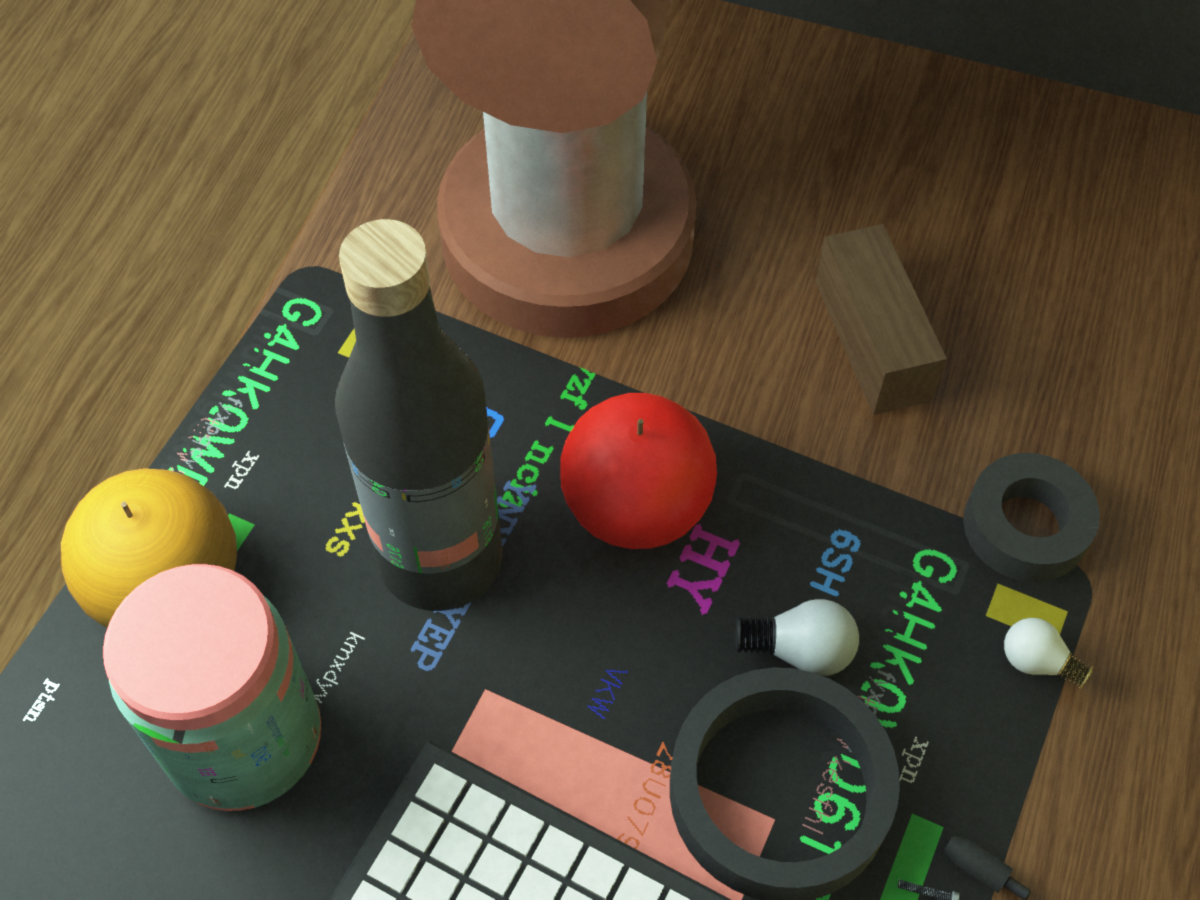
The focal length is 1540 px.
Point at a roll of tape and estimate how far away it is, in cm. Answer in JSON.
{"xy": [1043, 488], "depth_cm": 73.9}
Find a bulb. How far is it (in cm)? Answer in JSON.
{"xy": [1042, 651], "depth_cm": 68.4}
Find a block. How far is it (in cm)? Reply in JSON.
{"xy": [879, 319], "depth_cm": 75.8}
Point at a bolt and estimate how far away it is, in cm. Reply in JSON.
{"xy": [928, 891], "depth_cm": 64.7}
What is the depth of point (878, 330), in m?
0.76
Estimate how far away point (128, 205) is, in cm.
186.4
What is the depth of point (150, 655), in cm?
58.9
